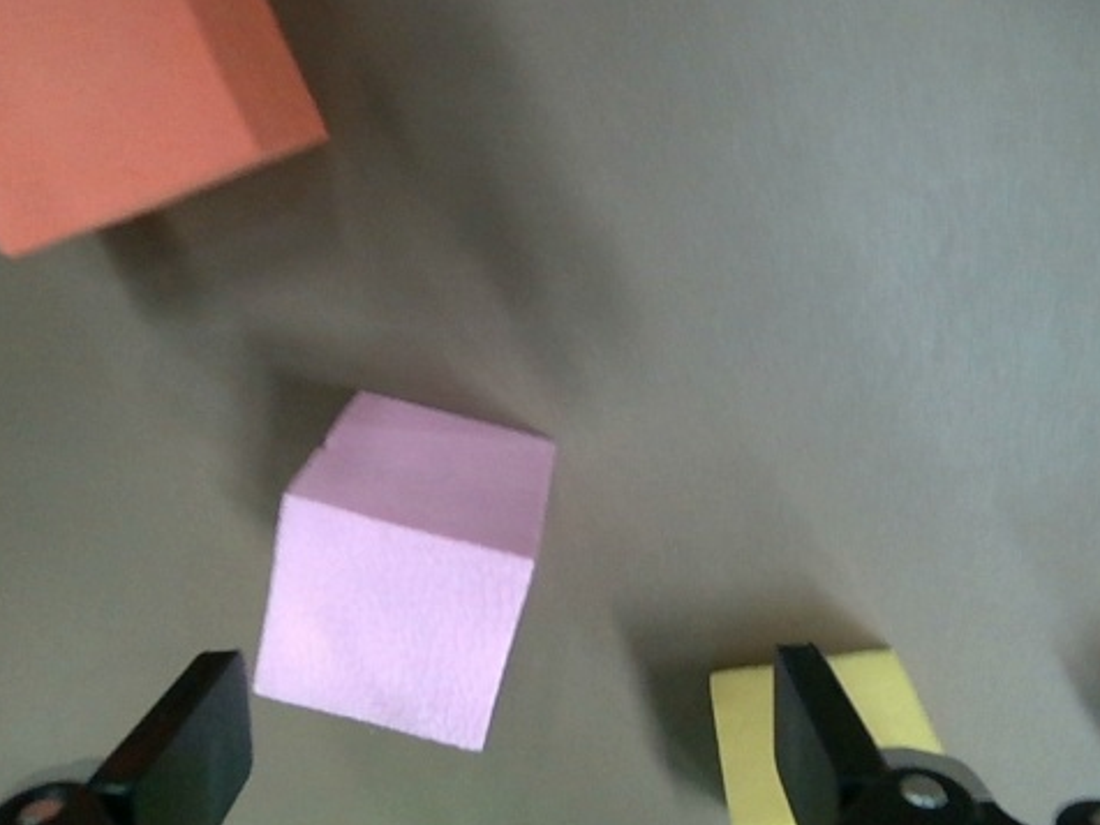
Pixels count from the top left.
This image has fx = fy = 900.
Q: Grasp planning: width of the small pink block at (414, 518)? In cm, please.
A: 5.8 cm.
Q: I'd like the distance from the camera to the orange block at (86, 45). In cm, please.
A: 17.7 cm.
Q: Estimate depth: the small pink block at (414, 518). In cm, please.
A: 20.7 cm.
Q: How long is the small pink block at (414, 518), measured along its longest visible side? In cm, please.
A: 8.2 cm.
